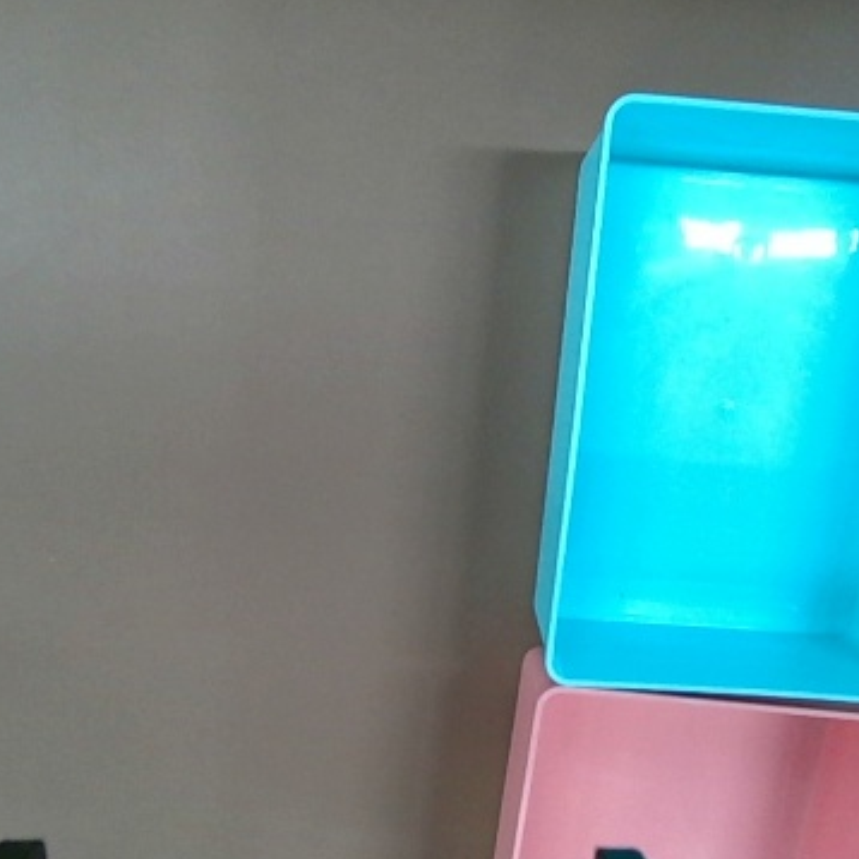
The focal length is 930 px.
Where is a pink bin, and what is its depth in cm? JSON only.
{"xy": [771, 814], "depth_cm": 66.2}
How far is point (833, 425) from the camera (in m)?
0.61
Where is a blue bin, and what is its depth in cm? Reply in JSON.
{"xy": [802, 284], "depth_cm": 59.0}
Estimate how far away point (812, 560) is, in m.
0.63
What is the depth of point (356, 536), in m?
0.62
